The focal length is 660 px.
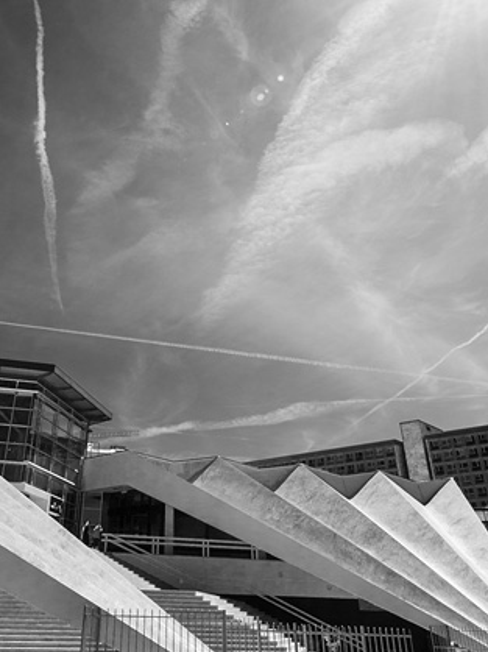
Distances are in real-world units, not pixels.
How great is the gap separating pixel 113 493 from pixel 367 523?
552 inches

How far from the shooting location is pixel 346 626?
28241mm

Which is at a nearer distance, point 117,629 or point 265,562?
point 117,629

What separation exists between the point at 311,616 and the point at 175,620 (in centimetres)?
1675

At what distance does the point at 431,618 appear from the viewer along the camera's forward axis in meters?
23.4

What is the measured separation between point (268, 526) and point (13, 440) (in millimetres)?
11319

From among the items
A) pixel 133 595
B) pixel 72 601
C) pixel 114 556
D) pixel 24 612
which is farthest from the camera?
pixel 114 556

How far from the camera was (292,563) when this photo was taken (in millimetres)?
25946

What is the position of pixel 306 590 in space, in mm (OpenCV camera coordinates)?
(2130, 9787, 28775)

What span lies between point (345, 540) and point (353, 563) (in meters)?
0.86

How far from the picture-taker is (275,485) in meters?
29.2

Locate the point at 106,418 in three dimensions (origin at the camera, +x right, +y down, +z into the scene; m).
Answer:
(-7.35, 4.64, 35.76)

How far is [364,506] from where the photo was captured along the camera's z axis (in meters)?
28.5

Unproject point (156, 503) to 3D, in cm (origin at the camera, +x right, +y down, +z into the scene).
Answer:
(-435, 806, 3347)

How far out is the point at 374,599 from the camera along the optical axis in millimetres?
24076

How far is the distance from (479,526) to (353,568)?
26.5 ft

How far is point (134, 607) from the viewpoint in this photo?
1382 cm

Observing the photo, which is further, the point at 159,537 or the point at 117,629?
the point at 159,537

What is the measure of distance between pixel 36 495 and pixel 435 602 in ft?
51.0

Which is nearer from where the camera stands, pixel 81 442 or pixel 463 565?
pixel 463 565

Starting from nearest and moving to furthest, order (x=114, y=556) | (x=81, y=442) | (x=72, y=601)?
(x=72, y=601), (x=114, y=556), (x=81, y=442)

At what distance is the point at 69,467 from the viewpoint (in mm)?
33256

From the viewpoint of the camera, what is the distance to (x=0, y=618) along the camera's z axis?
17.4 m
